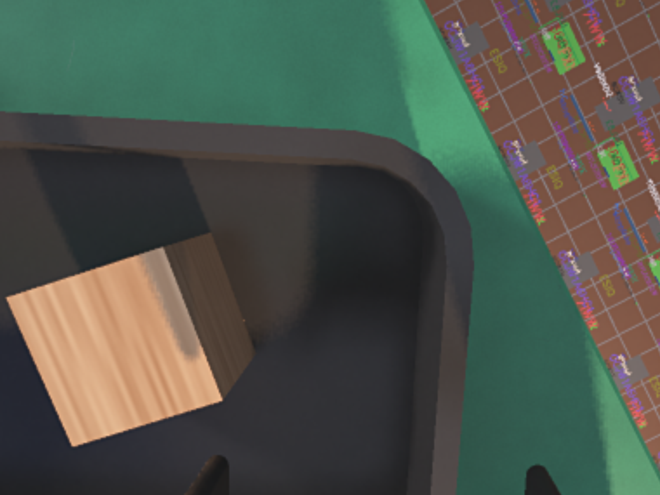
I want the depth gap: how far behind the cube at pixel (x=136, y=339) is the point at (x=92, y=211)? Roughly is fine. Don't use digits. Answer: four centimetres
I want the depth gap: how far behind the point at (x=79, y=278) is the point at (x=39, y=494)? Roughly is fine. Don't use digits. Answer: six centimetres
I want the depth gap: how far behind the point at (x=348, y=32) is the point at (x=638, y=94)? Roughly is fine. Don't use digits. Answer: fifty-nine centimetres
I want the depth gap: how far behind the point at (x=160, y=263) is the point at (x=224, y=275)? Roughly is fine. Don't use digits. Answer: four centimetres
